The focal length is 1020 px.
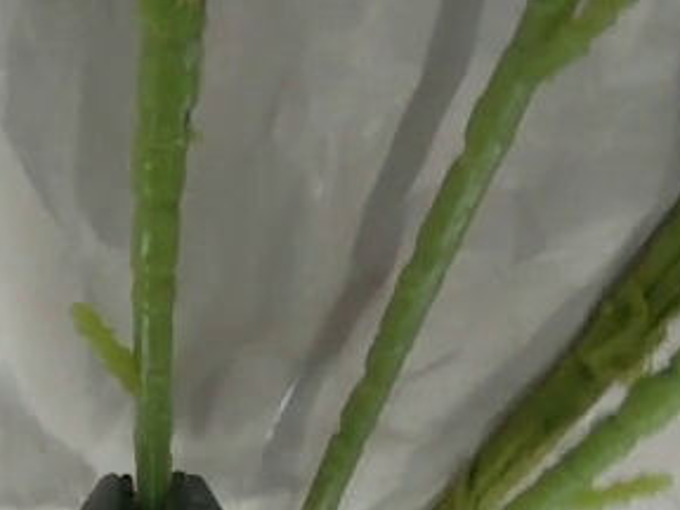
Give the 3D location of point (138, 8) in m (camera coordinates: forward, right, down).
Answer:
(0.120, -0.024, -0.029)

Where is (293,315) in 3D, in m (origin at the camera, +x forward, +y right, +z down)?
(0.138, -0.007, 0.008)

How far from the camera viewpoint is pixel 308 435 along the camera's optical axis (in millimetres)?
147

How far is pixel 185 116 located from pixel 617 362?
62 mm

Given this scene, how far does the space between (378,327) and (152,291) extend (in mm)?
31

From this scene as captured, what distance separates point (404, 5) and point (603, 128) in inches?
1.09

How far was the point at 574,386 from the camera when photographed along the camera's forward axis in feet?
0.452

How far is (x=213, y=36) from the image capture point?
123 millimetres

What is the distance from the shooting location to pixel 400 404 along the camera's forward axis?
0.475ft

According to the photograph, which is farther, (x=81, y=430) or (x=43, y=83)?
(x=81, y=430)

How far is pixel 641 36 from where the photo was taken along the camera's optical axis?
12.6cm

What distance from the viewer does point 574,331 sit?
0.456 feet

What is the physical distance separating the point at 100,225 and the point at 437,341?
0.047m

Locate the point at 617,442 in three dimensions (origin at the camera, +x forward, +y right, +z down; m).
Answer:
(0.137, 0.035, 0.024)

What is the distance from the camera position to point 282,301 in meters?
0.137

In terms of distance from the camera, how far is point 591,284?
13.6 cm

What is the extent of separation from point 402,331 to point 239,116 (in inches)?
1.38

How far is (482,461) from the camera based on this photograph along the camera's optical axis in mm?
146

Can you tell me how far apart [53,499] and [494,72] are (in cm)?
9.0
